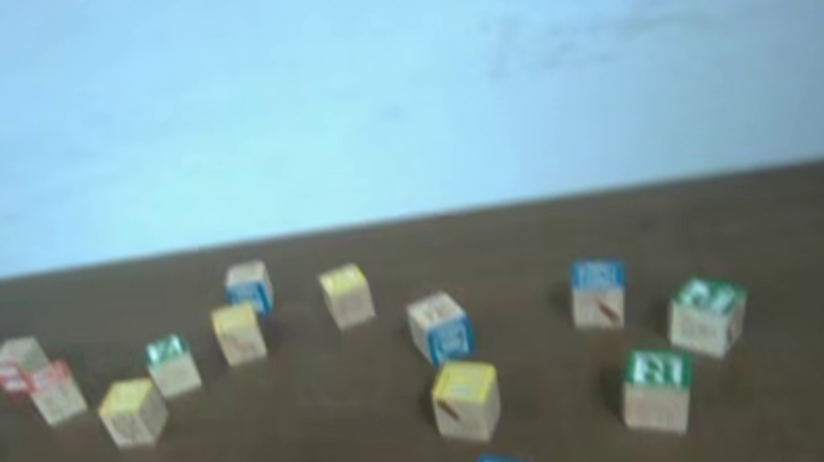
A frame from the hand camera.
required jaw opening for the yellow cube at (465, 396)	0.037 meters.
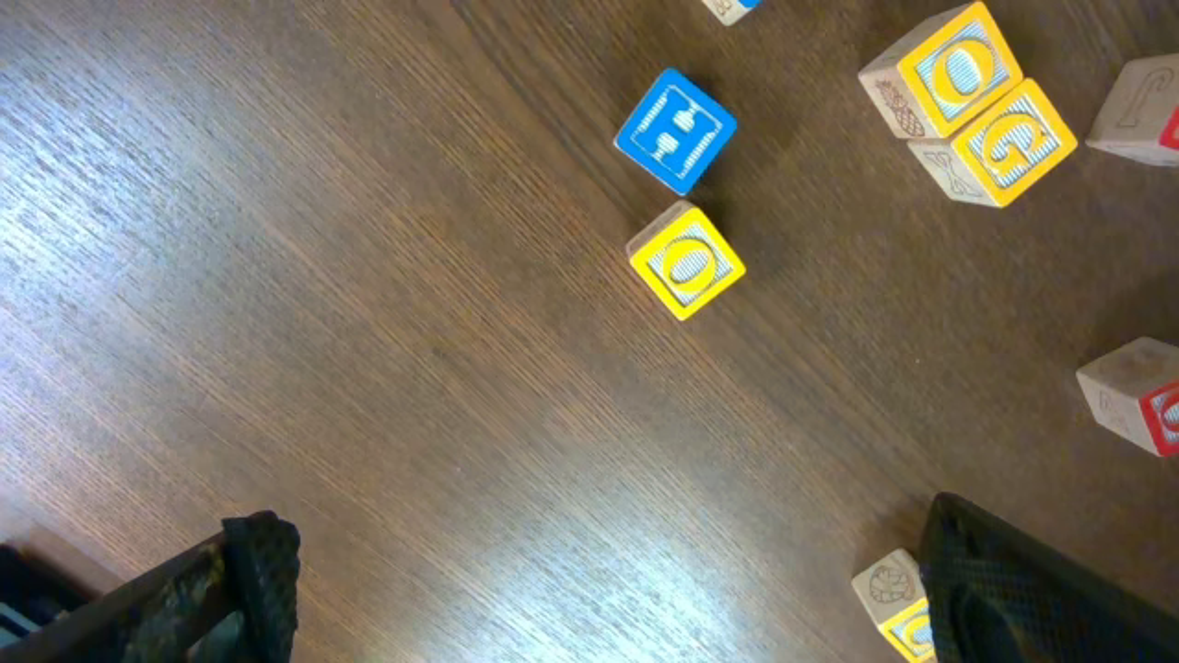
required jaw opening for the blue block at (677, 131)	0.030 meters.
